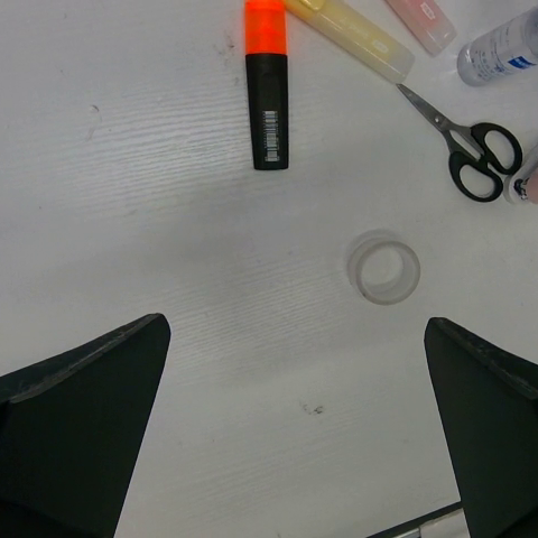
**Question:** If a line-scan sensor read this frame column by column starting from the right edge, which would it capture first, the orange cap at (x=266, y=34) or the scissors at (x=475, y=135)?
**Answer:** the scissors

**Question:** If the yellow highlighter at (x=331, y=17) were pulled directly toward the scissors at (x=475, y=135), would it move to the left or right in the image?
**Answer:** right

